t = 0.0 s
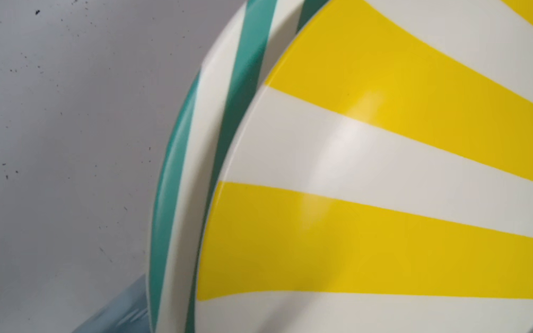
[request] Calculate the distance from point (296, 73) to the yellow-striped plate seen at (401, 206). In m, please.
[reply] 0.065 m
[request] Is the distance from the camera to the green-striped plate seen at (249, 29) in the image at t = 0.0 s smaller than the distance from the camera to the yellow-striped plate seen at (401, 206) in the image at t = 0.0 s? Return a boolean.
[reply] true
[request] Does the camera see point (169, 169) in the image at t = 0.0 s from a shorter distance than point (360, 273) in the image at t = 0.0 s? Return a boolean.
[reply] true
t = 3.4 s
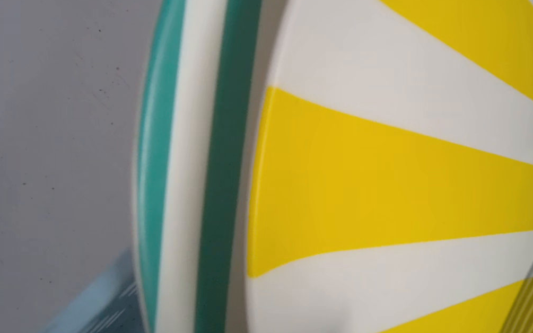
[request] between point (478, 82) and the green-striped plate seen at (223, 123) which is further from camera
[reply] point (478, 82)
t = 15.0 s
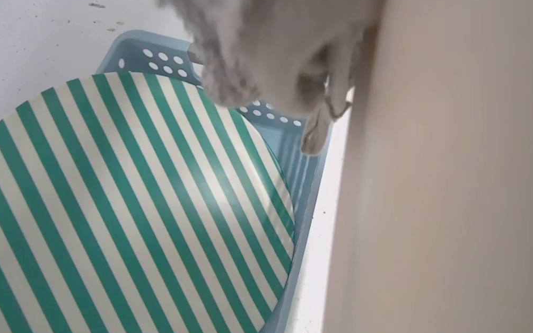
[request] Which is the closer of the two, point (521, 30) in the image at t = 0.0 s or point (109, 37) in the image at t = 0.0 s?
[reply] point (521, 30) in the image at t = 0.0 s
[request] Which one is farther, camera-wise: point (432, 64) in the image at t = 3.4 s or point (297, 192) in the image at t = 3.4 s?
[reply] point (432, 64) in the image at t = 3.4 s
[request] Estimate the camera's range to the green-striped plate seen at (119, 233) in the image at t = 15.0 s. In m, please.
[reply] 0.292 m
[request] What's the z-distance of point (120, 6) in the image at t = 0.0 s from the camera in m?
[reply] 0.240 m
